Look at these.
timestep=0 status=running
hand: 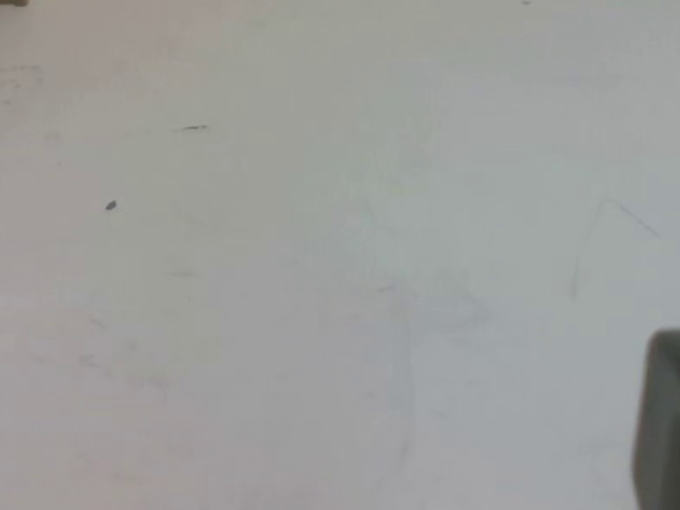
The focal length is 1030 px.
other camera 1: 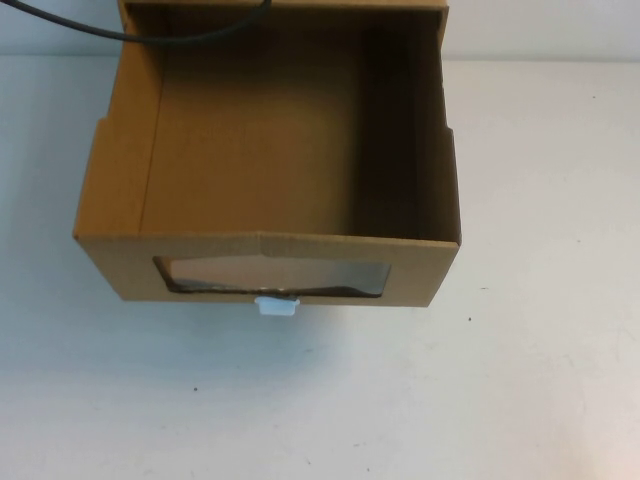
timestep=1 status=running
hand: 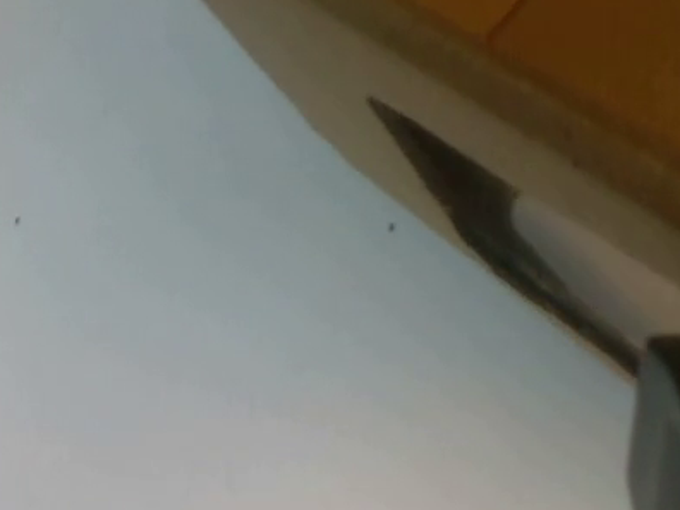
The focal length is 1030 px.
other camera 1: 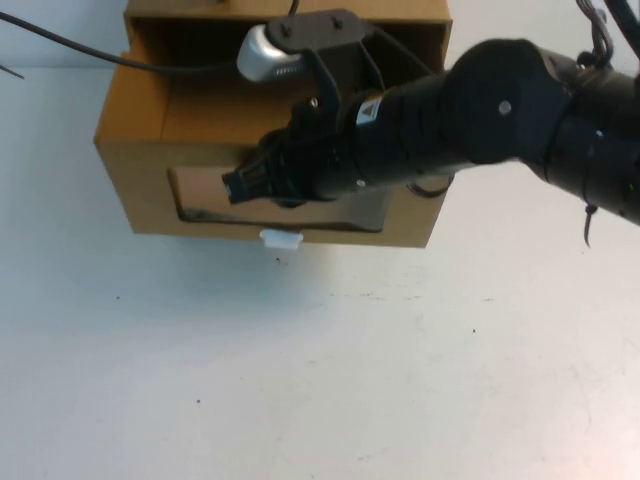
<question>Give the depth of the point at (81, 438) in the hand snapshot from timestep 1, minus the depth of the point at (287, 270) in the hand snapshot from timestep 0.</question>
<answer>10.0 centimetres.</answer>
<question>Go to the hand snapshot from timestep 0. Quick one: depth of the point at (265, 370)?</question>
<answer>Approximately 28.2 centimetres.</answer>
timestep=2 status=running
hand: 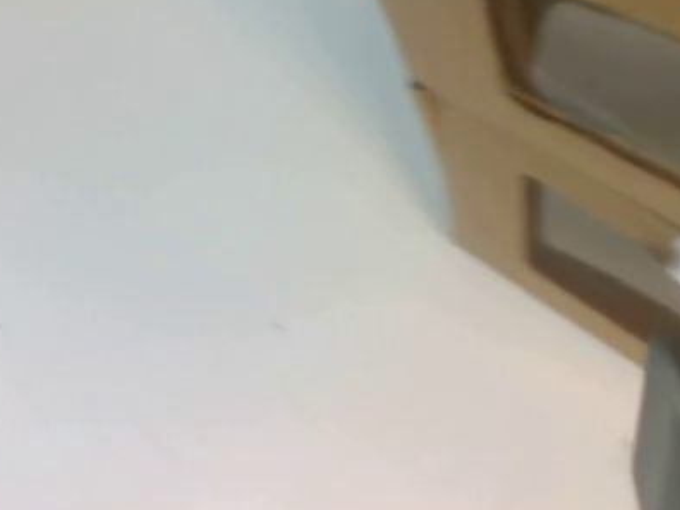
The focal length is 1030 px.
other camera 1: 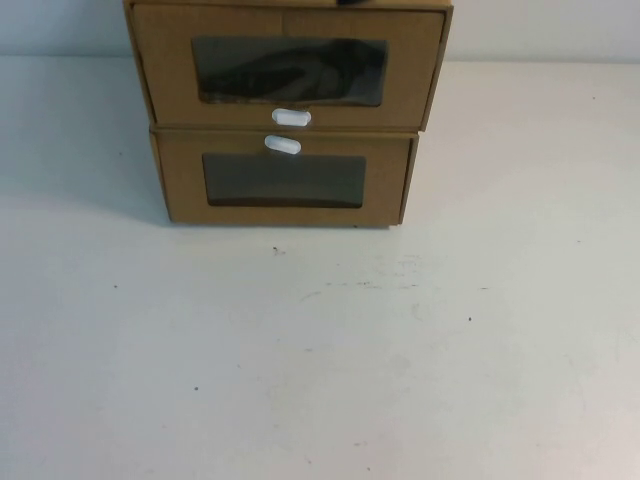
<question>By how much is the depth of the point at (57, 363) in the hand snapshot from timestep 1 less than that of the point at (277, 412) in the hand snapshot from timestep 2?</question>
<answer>9.7 centimetres.</answer>
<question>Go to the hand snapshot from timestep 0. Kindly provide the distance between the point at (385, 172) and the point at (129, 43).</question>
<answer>Approximately 13.0 centimetres.</answer>
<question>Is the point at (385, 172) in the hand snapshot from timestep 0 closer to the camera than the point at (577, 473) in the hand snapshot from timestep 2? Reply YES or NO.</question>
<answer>YES.</answer>
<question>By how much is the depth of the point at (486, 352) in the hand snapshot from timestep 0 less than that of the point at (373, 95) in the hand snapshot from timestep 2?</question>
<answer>30.2 centimetres.</answer>
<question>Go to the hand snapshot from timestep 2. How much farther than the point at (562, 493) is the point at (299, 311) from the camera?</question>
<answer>Approximately 7.1 centimetres.</answer>
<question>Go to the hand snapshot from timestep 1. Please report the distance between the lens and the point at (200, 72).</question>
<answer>Approximately 46.9 centimetres.</answer>
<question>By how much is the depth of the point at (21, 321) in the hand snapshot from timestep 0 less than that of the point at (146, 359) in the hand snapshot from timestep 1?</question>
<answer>11.7 centimetres.</answer>
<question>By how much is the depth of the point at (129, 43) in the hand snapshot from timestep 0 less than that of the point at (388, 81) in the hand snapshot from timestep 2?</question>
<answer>18.1 centimetres.</answer>
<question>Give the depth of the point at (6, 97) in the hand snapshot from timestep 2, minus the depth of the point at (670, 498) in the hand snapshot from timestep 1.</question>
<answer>55.5 centimetres.</answer>
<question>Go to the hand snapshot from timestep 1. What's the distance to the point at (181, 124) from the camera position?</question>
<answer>Approximately 46.1 centimetres.</answer>
